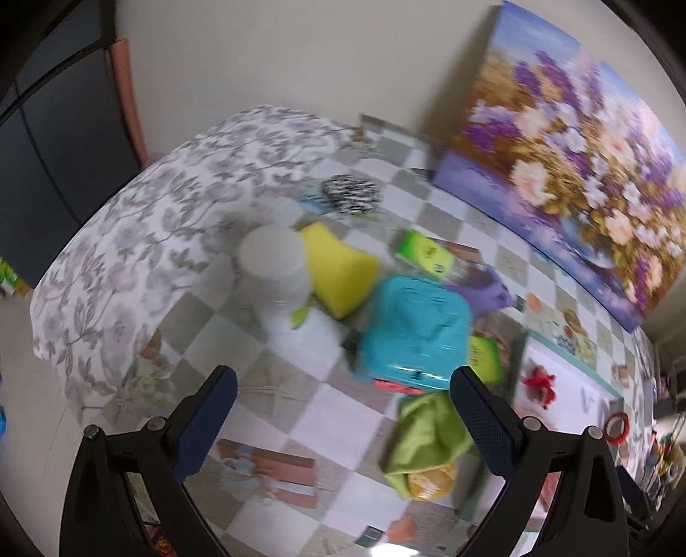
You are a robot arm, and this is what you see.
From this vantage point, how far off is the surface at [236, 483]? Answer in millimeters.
181mm
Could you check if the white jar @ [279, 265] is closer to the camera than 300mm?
Yes
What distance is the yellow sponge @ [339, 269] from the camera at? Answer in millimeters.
268mm
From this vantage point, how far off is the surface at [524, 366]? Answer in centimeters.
26.3cm
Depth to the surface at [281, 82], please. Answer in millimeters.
479mm
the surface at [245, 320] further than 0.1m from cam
Yes
